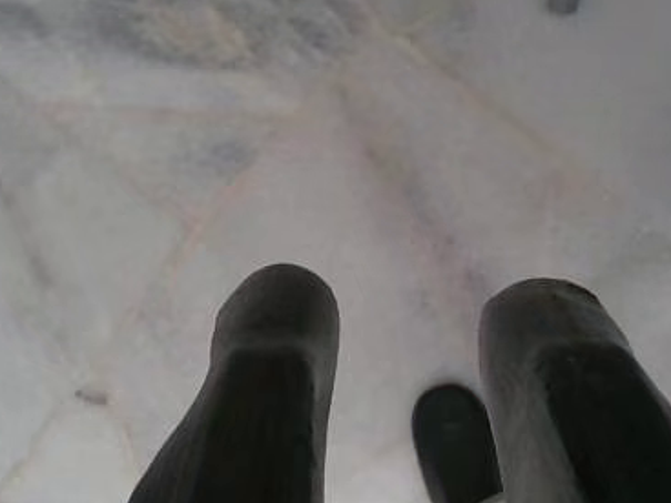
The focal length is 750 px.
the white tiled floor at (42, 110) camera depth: 26.7 inches
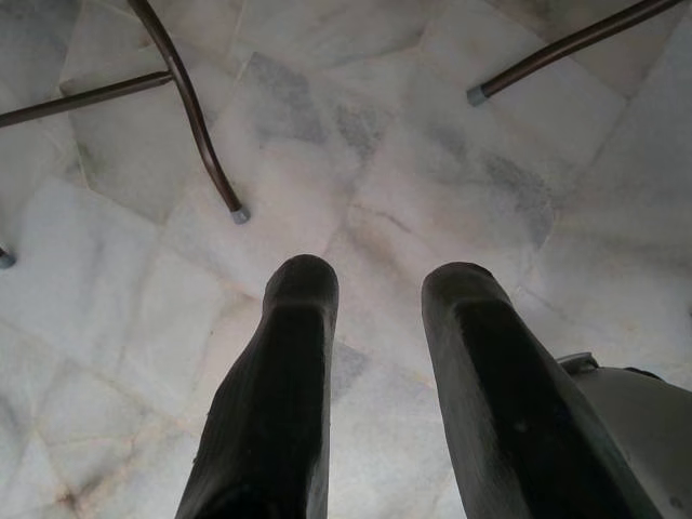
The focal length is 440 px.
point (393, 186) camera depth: 25.6 inches
